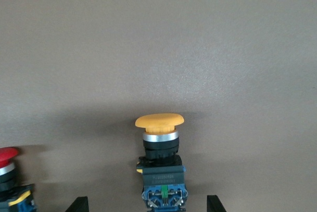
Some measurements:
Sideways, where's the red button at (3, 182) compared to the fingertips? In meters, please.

I'd say 0.118 m left.

